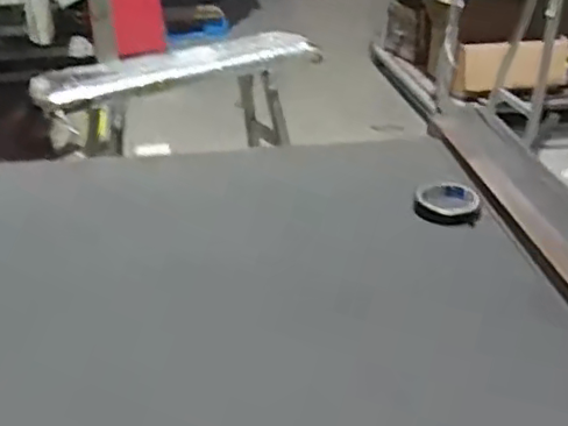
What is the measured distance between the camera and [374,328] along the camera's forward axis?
67.1 centimetres

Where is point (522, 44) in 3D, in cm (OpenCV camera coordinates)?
(94.4, -66.8, 276.5)

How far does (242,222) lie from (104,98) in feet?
3.241

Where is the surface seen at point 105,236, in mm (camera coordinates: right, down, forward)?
(-162, 22, 614)

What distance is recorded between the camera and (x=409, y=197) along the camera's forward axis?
954mm

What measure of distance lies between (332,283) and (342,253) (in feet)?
0.112

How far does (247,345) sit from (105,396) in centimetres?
14.1

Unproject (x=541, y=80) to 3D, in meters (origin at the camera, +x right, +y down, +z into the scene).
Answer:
(0.959, -0.492, 2.598)

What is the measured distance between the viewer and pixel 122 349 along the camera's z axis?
607mm

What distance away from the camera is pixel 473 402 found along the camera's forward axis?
24.50 inches

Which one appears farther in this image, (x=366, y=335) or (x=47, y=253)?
(x=366, y=335)

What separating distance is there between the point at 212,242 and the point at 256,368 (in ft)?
0.421

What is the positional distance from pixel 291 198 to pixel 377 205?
9.2 centimetres

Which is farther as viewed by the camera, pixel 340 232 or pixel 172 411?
pixel 340 232

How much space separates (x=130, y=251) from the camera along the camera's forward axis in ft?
2.060

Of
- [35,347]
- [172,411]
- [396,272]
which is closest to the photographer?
[35,347]

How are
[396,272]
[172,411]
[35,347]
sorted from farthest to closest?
[396,272] → [172,411] → [35,347]

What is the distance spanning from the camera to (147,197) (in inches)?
25.45

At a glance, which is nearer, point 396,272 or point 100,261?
point 100,261

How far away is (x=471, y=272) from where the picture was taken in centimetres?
70.0

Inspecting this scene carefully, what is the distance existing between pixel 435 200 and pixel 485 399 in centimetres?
38.0

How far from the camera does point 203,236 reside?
666mm

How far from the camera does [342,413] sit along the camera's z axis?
2.111ft
